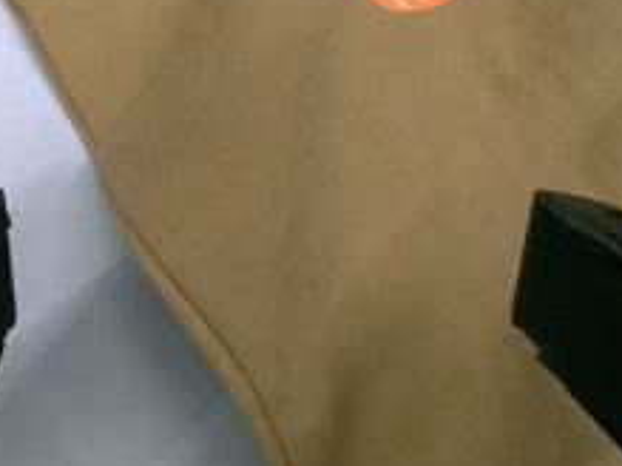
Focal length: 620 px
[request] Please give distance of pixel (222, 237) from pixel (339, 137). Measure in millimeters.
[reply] 31
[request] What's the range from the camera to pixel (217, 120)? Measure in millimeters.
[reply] 114
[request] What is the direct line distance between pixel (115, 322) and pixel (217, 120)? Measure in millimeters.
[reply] 42
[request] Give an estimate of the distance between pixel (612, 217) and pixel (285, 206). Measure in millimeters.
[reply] 48
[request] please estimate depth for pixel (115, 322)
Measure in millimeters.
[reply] 111
